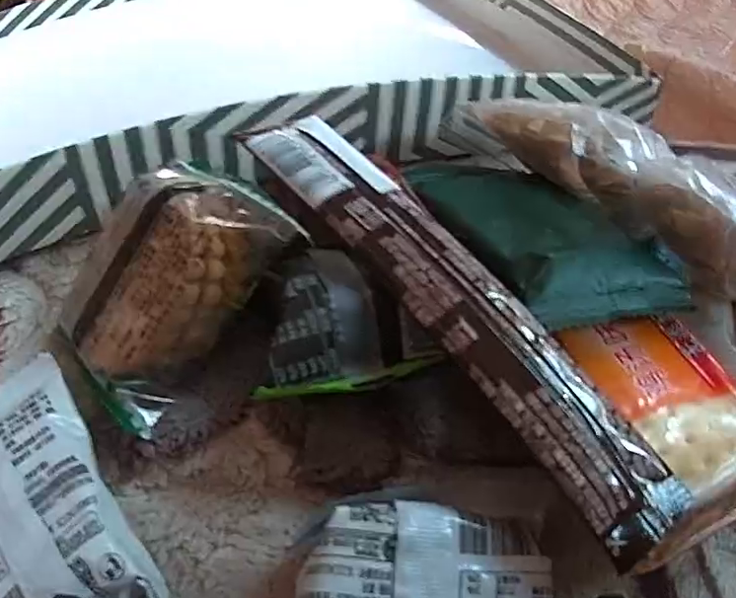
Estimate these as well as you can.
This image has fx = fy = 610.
the spot at (627,190) depth (inches) = 6.2
lens-to-spot at (730,73) distance (inches) = 10.3
more distant of the spot at (308,232) / the spot at (643,481) = spot at (308,232)
the spot at (532,192) or the spot at (399,366) in front = spot at (399,366)
the spot at (585,577) camera depth (inches) = 5.1
